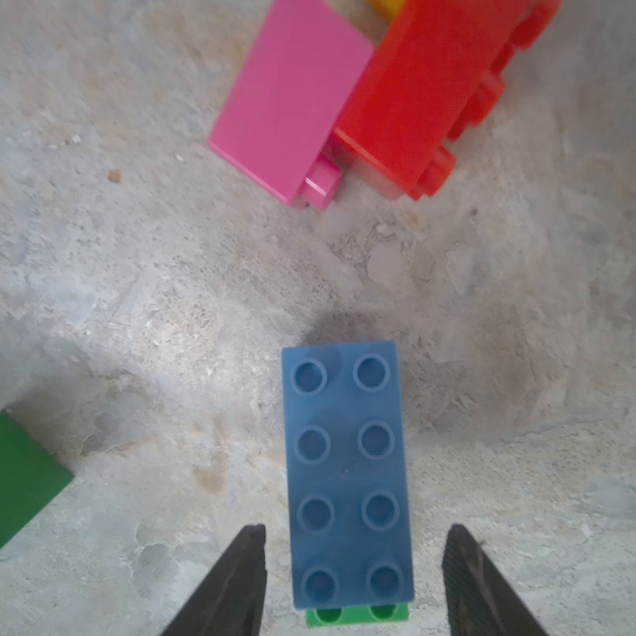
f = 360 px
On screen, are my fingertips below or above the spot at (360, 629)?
In the image, the fingertips are above the spot at (360, 629).
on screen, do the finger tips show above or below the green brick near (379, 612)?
The finger tips appear above the green brick near (379, 612) in the image.
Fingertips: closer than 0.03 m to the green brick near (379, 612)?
Yes.
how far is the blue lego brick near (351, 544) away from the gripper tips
0.8 cm away.
